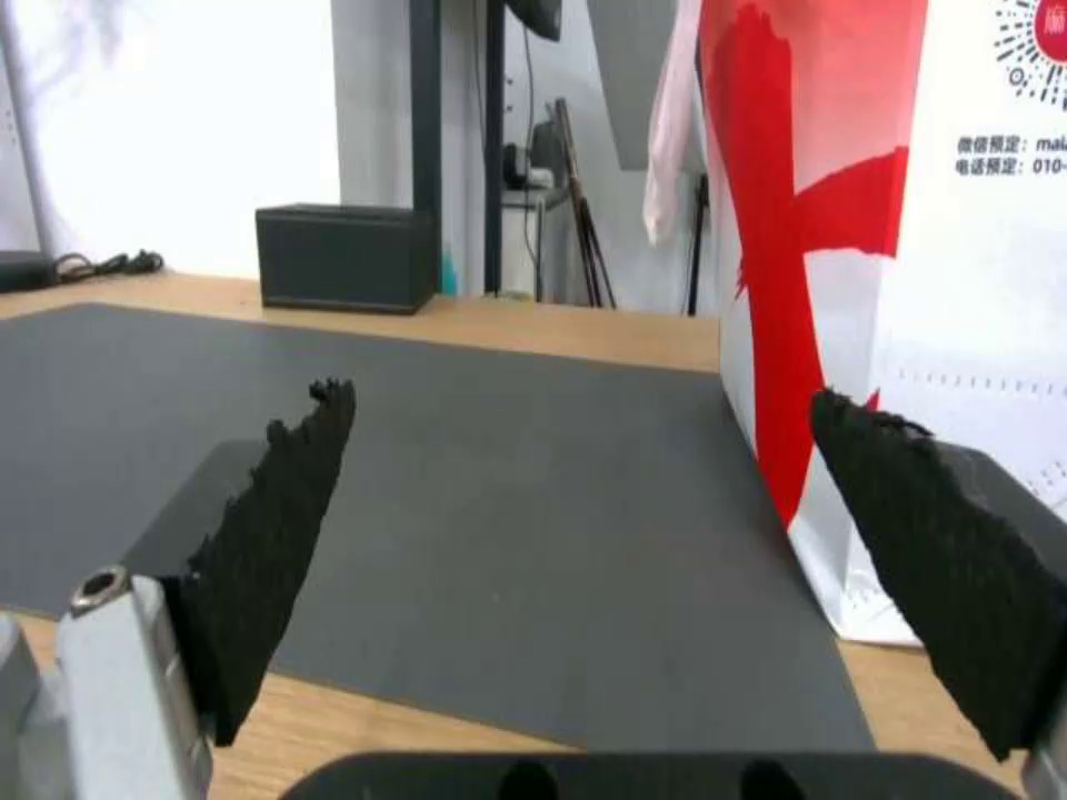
Can you estimate how long the small black box at (x=328, y=257) is (meters)? Tell me briefly.
Answer:
Maybe 0.228 m.
Which has more distance from the camera: the small black box at (x=328, y=257) or the bag at (x=890, y=192)? Tell me briefly.
Answer:
Looks like the small black box.
dist the bag at (x=890, y=192) to the small black box at (x=328, y=257) (meters)? Tell me briefly.
Answer:
Roughly 0.620 m in a straight line.
